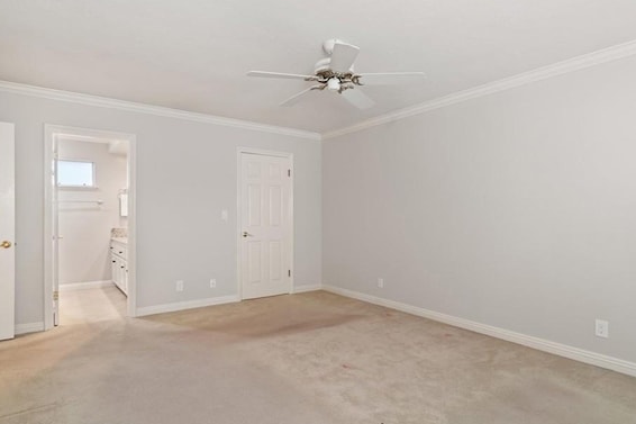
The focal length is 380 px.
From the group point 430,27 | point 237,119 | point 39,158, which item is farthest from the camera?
point 237,119

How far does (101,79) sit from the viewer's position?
3.63m

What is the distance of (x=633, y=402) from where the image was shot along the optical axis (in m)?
2.45

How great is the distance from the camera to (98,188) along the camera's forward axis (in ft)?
21.0

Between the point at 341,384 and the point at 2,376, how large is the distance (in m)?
2.49

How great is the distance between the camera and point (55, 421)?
2.17 m

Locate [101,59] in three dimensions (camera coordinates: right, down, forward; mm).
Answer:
(-1797, -1267, 3160)

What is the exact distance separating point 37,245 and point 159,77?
2169mm

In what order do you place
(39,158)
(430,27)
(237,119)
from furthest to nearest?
1. (237,119)
2. (39,158)
3. (430,27)

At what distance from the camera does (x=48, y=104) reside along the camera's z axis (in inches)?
156

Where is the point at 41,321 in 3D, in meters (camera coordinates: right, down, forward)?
(-2.88, 1.14, 3.88)

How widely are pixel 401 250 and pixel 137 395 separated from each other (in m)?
3.29

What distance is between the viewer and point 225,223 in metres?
5.14

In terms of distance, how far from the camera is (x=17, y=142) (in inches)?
150

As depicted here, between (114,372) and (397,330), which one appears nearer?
(114,372)

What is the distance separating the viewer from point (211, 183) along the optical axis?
503 centimetres

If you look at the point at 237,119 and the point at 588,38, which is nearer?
the point at 588,38

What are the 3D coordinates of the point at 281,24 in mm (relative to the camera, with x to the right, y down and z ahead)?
(-248, -1263, 2582)

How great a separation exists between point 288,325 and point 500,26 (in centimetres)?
332

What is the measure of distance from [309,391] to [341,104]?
3098mm

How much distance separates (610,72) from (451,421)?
2897 mm

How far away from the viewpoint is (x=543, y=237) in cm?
340
